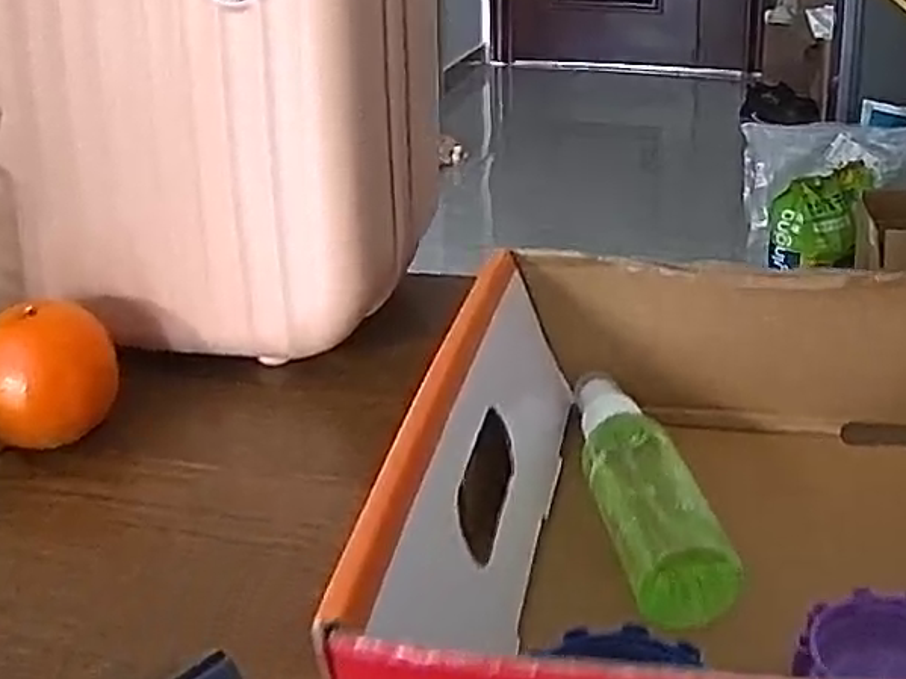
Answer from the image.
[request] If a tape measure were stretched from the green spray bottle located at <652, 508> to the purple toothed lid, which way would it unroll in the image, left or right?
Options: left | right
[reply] right
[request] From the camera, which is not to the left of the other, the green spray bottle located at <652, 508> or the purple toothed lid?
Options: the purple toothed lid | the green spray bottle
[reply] the purple toothed lid
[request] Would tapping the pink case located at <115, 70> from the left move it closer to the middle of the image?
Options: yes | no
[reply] yes
